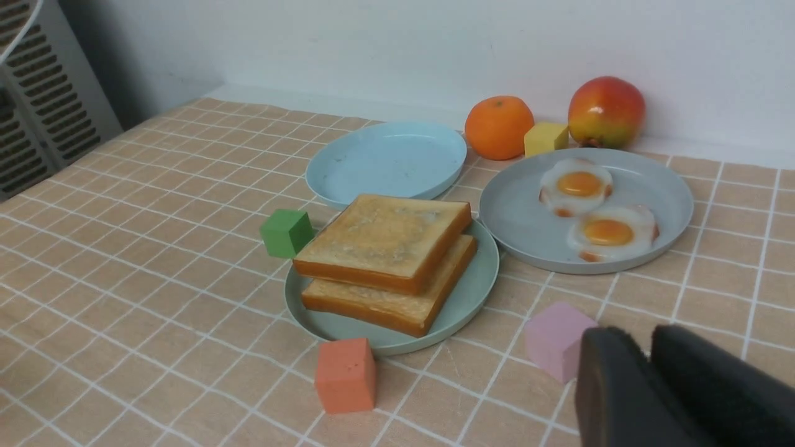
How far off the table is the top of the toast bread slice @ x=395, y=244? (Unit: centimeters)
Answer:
It reaches 5.0 cm.
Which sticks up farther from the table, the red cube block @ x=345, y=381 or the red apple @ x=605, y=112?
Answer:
The red apple is taller.
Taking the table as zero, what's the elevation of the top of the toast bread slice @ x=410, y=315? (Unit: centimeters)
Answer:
It reaches 2.1 cm.
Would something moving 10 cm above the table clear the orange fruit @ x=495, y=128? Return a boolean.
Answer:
true
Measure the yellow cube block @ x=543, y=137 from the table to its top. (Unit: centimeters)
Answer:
Its top is 3.6 cm up.
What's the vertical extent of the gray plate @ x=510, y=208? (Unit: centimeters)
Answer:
Its top is 1.8 cm up.
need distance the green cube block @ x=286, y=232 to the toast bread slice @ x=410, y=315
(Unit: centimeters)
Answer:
About 16.2 cm apart.
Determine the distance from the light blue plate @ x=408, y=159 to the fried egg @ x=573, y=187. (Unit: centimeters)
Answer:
Around 20.1 cm.
